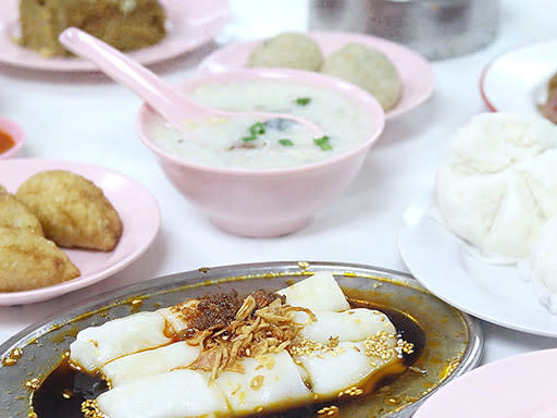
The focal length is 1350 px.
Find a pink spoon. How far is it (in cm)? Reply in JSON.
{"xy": [158, 86], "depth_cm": 70.6}
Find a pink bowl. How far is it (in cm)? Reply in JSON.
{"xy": [265, 186], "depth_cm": 65.4}
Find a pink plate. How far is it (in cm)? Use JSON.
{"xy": [336, 40], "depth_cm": 85.6}
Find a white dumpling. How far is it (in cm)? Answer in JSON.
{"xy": [509, 181], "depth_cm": 64.6}
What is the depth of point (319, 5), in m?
0.905
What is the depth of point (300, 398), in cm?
56.3
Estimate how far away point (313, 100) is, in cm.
73.0
